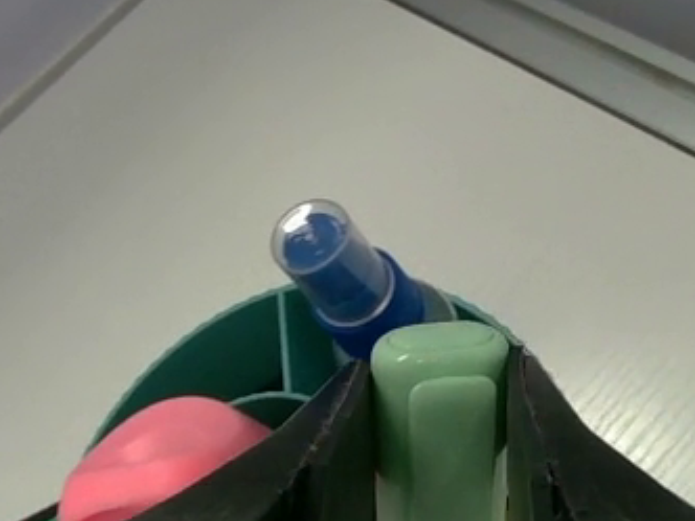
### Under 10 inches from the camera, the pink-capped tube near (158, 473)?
yes

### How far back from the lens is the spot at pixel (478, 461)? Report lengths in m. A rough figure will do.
Depth: 0.13 meters.

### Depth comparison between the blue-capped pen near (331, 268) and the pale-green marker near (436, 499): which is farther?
The blue-capped pen sits farther back.

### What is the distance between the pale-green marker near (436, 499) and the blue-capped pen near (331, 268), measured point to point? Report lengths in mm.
51 millimeters

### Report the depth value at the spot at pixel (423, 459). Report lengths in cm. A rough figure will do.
Close to 13 centimeters.

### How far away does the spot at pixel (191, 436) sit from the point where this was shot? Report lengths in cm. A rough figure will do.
About 16 centimeters.

